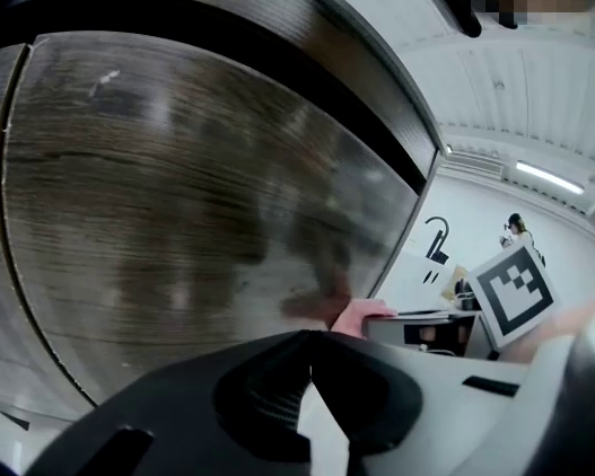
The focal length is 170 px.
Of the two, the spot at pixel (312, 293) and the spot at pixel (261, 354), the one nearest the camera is the spot at pixel (261, 354).
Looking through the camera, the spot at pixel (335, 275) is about seventeen centimetres away.
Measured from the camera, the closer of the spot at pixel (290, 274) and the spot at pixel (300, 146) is the spot at pixel (300, 146).
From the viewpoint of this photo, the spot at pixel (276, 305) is fourteen centimetres away.
